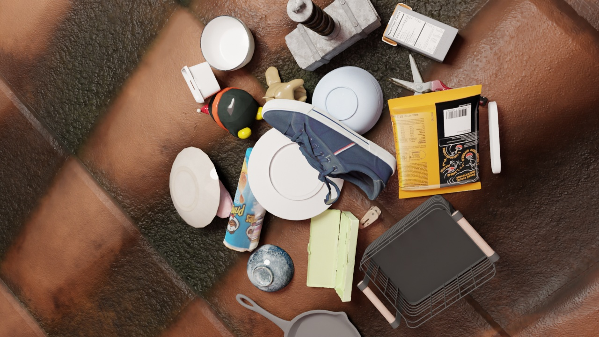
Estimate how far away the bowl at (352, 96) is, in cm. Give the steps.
Edge pixels: (320, 79), (379, 117)
Actual span ≈ 14.3 cm
Span in the image = √((379 - 320)² + (117 - 79)²) = 70 px
Focal length ≈ 430 px
Depth = focal length · actual span / span in the image = 430 · 14.3 / 70 = 87.8 cm
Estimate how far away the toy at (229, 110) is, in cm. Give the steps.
Edge pixels: (204, 104), (250, 135)
Actual span ≈ 12.1 cm
Span in the image = √((250 - 204)² + (135 - 104)²) = 55 px
Depth = focal length · actual span / span in the image = 430 · 12.1 / 55 = 94.6 cm
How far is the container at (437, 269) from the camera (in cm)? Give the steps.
Edge pixels: (372, 304), (472, 226)
Actual span ≈ 25.0 cm
Span in the image = √((472 - 372)² + (304 - 226)²) = 127 px
Depth = focal length · actual span / span in the image = 430 · 25.0 / 127 = 84.6 cm
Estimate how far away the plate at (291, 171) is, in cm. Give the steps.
Edge pixels: (260, 137), (318, 215)
Actual span ≈ 20.5 cm
Span in the image = √((318 - 260)² + (215 - 137)²) = 97 px
Depth = focal length · actual span / span in the image = 430 · 20.5 / 97 = 90.9 cm
